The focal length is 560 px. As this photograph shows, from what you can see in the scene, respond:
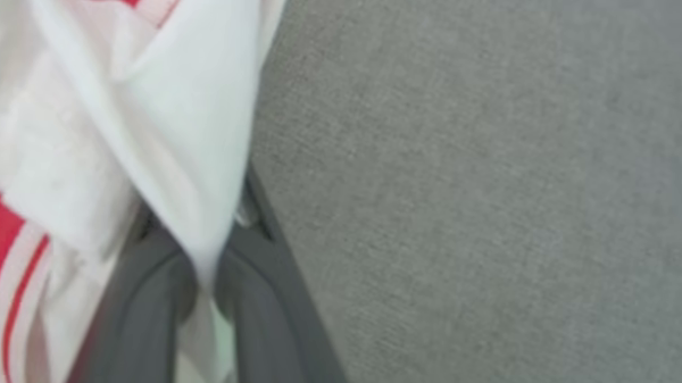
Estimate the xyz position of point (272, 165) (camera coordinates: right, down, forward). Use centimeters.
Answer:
(-2.4, -0.9, 19.8)

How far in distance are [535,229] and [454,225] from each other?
32 mm

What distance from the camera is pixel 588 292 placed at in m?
0.236

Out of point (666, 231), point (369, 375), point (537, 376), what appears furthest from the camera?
point (666, 231)

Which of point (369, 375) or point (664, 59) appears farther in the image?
point (664, 59)

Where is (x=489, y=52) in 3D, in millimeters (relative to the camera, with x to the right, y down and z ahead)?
(57, -55, 233)

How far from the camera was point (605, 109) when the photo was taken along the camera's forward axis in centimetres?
24.8

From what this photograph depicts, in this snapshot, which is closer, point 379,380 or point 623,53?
point 379,380

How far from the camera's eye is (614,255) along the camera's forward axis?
0.794 feet

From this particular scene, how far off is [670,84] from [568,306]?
0.105 meters

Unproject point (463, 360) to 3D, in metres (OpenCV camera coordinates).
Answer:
(0.041, 0.058, 0.217)

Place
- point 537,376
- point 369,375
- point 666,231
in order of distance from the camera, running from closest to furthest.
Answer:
point 369,375
point 537,376
point 666,231

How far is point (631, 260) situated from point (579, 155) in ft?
0.143

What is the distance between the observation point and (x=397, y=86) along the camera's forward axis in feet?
0.712

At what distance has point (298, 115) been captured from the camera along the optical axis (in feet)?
0.665

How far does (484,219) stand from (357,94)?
65 millimetres

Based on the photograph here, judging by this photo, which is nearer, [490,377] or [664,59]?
[490,377]

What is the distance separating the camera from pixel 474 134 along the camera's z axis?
0.742 ft

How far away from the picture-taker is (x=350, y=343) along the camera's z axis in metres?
0.203

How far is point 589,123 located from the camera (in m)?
0.245

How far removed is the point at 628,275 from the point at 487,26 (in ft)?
0.353

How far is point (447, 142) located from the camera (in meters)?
0.222

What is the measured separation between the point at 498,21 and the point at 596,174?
0.230 feet
